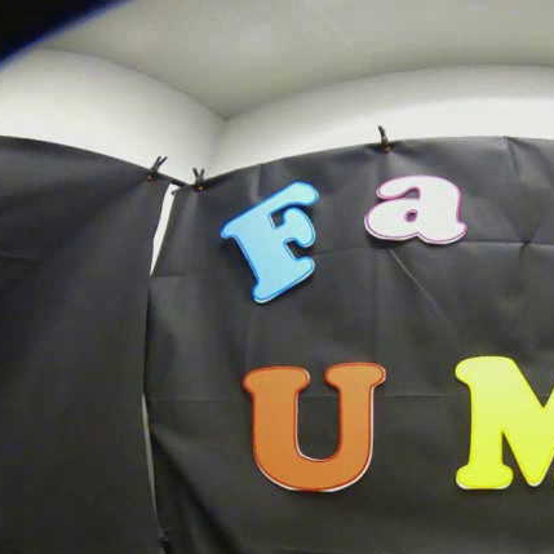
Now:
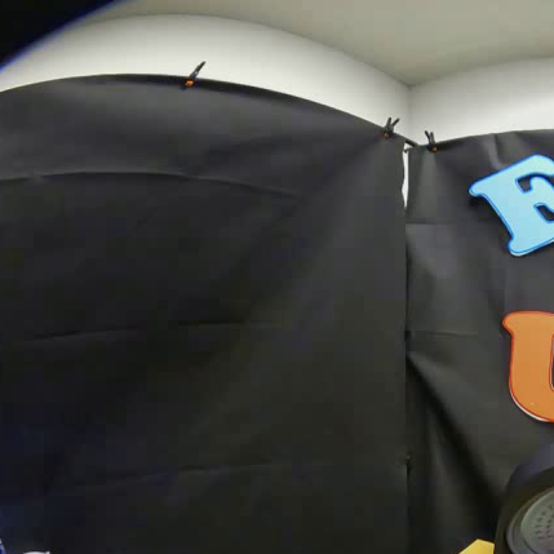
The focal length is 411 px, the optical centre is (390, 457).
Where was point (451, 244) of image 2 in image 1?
[196, 297]
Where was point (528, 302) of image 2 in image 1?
[270, 356]
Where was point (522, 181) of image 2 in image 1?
[276, 215]
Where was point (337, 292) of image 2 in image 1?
[69, 364]
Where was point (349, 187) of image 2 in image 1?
[93, 244]
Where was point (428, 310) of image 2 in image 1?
[169, 374]
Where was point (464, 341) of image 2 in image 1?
[205, 408]
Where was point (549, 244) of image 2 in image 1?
[296, 285]
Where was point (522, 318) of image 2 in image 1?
[262, 376]
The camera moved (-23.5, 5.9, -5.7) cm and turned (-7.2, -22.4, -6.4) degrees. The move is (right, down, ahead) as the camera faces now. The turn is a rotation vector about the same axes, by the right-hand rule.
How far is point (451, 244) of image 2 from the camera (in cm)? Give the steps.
Match in image 1: (196, 297)
Lens distortion: too large to triangulate
Estimated depth ≈ 97.7 cm
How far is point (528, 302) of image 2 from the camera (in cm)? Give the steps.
Match in image 1: (270, 356)
Lens distortion: too large to triangulate
Estimated depth ≈ 91.6 cm
